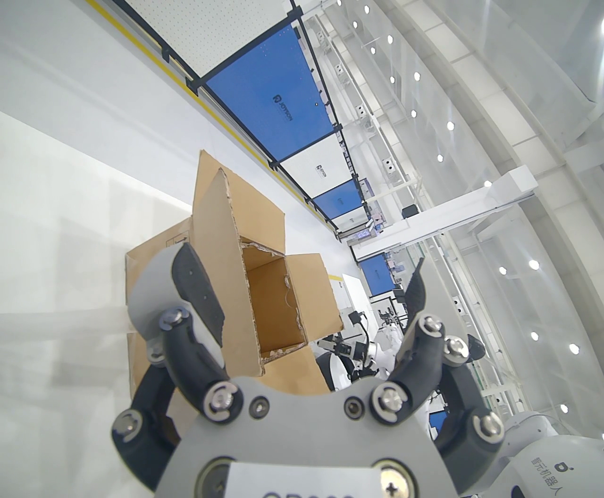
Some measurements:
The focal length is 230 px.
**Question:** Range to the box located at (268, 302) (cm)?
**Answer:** It's roughly 60cm from the lens.

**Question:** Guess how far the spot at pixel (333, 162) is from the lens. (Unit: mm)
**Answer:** Somewhere near 3661mm.

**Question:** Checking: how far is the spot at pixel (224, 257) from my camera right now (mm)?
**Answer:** Depth: 261mm.

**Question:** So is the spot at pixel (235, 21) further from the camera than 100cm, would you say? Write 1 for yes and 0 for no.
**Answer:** 1

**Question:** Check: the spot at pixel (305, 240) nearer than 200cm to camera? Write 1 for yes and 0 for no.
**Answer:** 0

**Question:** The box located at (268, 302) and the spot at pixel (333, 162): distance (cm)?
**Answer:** Straight line: 347cm.

